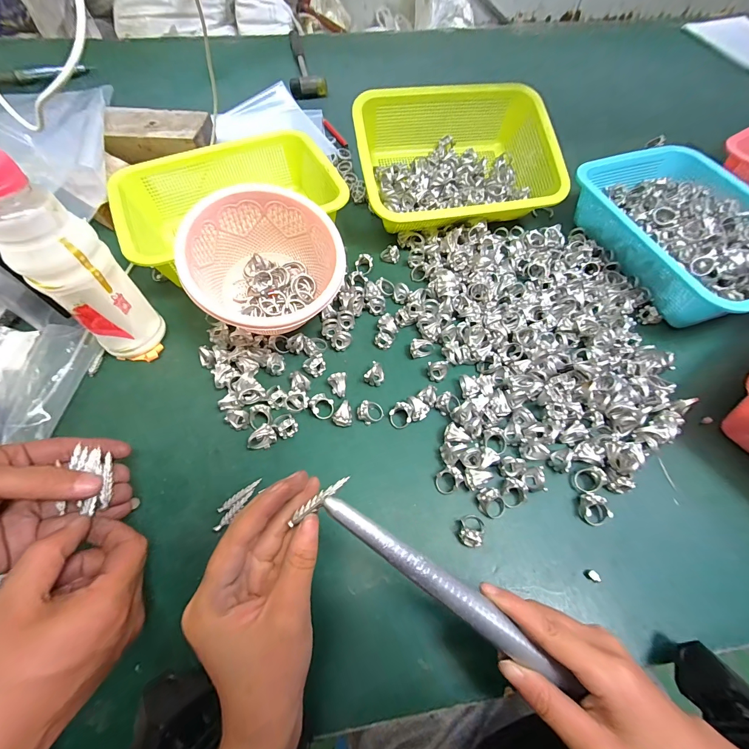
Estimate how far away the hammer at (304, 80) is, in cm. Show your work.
Opposite edges: (294, 31), (304, 100)
Real span across the line of sight ≈ 15.1 cm
Span in the image = sqrt((304 - 294)^2 + (100 - 31)^2) = 70 px
Focal length ≈ 340 px
Depth = focal length * real span / span in the image = 340 * 15.1 / 70 = 73.3 cm
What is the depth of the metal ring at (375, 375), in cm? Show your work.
Opposite edges: (374, 361), (374, 386)
Real span across the line of sight ≈ 2.7 cm
Span in the image = 386 - 361 = 25 px
Depth = focal length * real span / span in the image = 340 * 2.7 / 25 = 36.7 cm
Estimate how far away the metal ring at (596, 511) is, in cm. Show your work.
Opposite edges: (577, 513), (612, 513)
Real span across the line of sight ≈ 3.2 cm
Span in the image = 612 - 577 = 35 px
Depth = focal length * real span / span in the image = 340 * 3.2 / 35 = 31.1 cm
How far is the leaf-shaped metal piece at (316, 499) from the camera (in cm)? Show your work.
Opposite edges: (288, 525), (349, 477)
Real span across the line of sight ≈ 4.6 cm
Span in the image = sqrt((349 - 288)^2 + (525 - 477)^2) = 78 px
Depth = focal length * real span / span in the image = 340 * 4.6 / 78 = 20.1 cm
